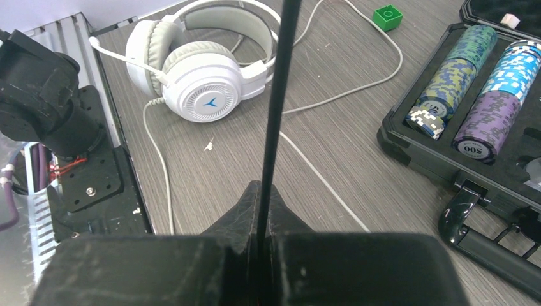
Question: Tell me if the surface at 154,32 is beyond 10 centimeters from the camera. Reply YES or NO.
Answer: YES

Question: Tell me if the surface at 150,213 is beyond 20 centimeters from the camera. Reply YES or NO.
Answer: YES

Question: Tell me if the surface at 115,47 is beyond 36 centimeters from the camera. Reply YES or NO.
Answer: YES

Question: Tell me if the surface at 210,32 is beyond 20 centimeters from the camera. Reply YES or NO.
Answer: YES

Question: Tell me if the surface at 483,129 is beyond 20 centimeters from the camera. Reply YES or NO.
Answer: YES

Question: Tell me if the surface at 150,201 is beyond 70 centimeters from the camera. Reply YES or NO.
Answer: NO

